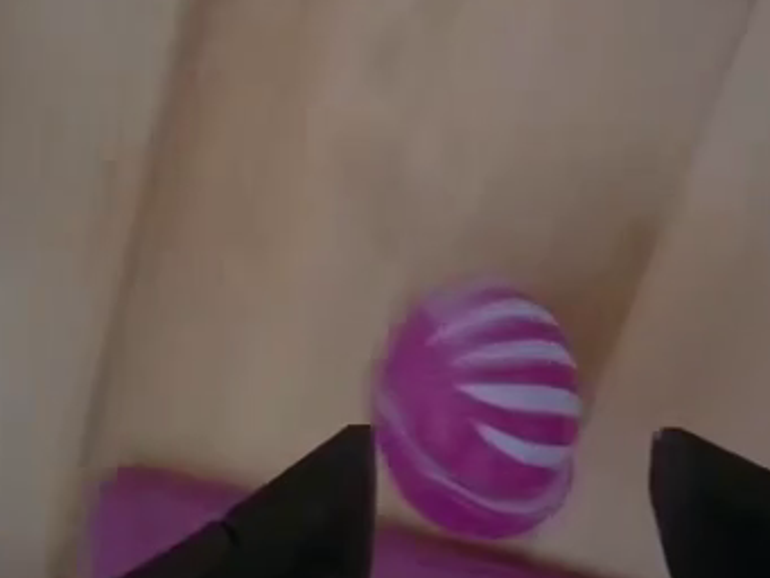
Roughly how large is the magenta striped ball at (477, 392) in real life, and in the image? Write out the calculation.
True span ~ 5.7 cm
Opposite edges: (477, 285), (477, 538)
Apparent span = 538 - 285 = 253 px
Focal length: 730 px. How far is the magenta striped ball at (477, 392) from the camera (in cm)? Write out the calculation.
Distance from the camera = focal length * true span / apparent span = 730 * 5.7 / 253 = 16.4 cm
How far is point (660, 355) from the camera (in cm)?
18.3
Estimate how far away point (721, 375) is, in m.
0.181
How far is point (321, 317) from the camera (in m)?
0.202
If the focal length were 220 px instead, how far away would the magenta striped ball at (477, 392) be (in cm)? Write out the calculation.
Distance from the camera = focal length * true span / apparent span = 220 * 5.7 / 253 = 5.0 cm
